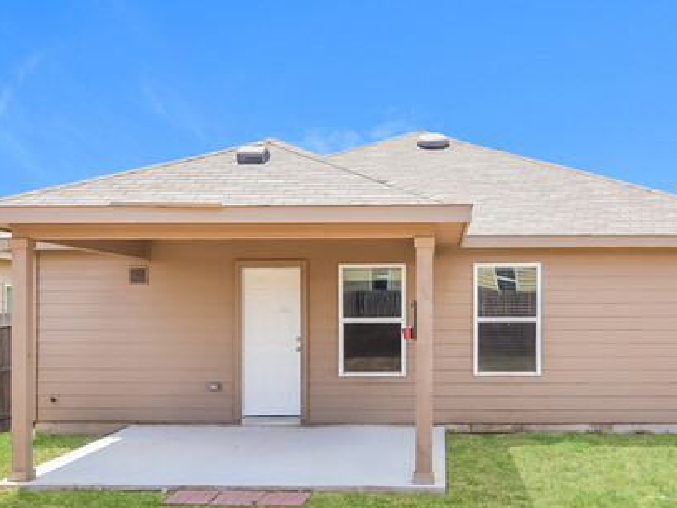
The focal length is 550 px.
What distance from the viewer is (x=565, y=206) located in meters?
7.39

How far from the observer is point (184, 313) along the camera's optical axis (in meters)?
7.36

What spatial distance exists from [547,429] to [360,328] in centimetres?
266

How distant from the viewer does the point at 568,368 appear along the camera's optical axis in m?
6.61

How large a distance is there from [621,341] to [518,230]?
1.90m

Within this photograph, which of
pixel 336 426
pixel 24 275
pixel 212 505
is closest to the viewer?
pixel 212 505

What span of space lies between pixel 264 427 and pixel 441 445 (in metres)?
2.29

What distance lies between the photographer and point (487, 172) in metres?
8.82

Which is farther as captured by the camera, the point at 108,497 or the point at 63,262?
the point at 63,262

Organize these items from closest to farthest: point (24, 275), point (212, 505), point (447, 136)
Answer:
point (212, 505), point (24, 275), point (447, 136)

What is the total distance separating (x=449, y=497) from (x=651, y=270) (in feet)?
13.4

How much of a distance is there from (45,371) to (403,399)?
4655mm

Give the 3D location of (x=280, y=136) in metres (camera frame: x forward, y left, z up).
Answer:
(7.93, 0.78, 1.63)

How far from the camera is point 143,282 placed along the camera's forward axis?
24.5ft

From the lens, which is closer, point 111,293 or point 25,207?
point 25,207

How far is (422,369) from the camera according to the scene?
15.8ft

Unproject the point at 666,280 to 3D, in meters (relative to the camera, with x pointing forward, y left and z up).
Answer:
(6.51, -4.10, -0.33)

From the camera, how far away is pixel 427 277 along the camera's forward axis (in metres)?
4.85

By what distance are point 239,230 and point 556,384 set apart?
431 centimetres

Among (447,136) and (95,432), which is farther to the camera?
(447,136)

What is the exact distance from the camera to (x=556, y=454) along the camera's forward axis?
221 inches

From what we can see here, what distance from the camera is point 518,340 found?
6729 millimetres

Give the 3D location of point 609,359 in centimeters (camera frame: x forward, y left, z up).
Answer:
(655, -340, -132)
